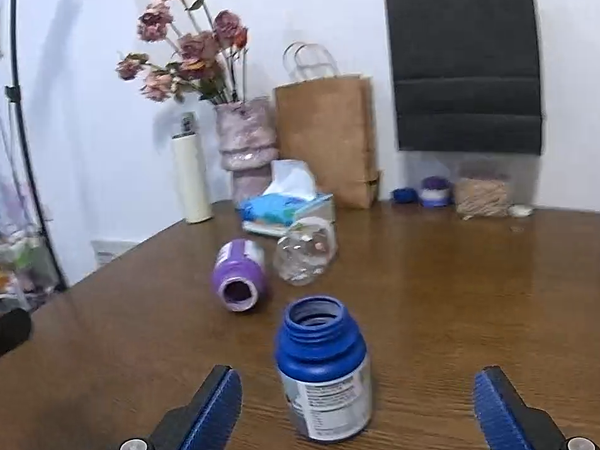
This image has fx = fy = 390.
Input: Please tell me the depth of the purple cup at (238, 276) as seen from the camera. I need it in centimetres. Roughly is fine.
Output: Roughly 40cm.
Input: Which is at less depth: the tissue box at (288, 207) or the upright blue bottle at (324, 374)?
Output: The upright blue bottle.
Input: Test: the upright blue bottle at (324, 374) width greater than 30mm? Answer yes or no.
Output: Yes.
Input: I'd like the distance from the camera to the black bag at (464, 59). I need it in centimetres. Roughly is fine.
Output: Roughly 52cm.
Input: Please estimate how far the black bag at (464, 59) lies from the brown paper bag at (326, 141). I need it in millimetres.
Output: Roughly 315mm.
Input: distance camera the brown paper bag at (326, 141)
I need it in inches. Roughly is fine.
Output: Roughly 29in.
